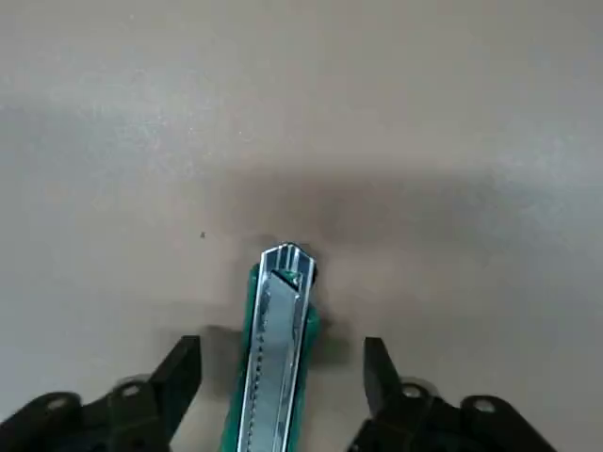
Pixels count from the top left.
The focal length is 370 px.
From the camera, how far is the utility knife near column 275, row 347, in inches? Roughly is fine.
6

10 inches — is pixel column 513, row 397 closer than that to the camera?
yes

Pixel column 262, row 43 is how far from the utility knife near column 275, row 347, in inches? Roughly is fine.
5

